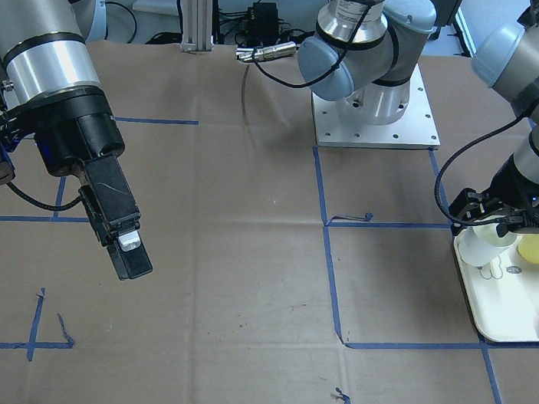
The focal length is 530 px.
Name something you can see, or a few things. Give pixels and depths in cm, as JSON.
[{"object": "aluminium frame post", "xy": [196, 1], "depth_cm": 109.0}]
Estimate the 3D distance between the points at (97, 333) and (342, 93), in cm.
57.5
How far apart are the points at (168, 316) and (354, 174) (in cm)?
46.4
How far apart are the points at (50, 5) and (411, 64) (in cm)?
73.9
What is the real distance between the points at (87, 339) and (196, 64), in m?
0.656
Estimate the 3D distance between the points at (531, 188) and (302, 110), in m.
0.507
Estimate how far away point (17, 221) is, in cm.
95.2
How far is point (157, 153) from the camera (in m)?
1.043
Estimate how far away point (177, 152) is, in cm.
104.8
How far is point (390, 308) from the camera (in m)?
0.903
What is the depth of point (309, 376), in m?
0.836
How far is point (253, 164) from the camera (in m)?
1.043
